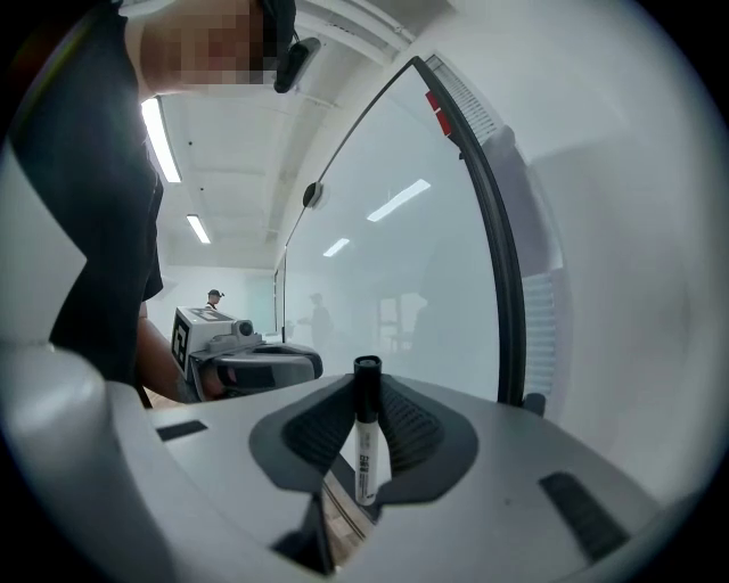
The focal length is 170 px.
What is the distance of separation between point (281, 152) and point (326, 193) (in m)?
2.58

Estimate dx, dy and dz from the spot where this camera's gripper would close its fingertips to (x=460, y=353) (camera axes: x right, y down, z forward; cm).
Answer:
(10.4, 1.2, 5.3)

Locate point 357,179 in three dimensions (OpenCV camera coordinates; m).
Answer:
(-0.022, -0.253, 0.349)

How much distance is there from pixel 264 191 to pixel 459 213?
3.79 metres

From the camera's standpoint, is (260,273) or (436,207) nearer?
(436,207)

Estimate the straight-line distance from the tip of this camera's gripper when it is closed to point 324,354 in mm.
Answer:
433

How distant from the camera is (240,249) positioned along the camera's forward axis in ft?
13.98

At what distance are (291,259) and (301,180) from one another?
79.45 inches

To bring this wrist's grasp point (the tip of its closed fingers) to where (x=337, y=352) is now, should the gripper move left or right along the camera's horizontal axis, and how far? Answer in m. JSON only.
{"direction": "left", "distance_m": 0.066}

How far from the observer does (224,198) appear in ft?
8.62

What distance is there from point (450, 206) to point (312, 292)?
0.51m

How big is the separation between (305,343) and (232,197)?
3.79m

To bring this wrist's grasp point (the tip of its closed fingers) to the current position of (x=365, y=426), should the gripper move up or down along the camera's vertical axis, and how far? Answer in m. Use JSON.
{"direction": "down", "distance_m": 0.041}

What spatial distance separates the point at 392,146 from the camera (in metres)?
0.25

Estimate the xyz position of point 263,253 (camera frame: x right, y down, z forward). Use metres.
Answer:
(-3.051, -1.121, 4.591)

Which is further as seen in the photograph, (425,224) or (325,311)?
(325,311)

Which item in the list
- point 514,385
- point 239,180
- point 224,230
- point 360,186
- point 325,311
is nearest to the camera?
point 514,385

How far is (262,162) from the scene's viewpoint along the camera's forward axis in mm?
2114

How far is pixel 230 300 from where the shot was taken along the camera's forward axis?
401.7cm

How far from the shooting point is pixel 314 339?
0.56m

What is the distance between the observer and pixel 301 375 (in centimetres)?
13.7

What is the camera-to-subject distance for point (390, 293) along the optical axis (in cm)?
25.9

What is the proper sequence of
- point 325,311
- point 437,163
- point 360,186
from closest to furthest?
point 437,163 < point 360,186 < point 325,311

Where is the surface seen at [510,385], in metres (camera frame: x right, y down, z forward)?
(0.121, 0.079, 0.108)

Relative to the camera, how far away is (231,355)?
14.0cm

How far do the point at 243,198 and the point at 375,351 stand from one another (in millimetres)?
4071

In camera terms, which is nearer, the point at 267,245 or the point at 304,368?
the point at 304,368
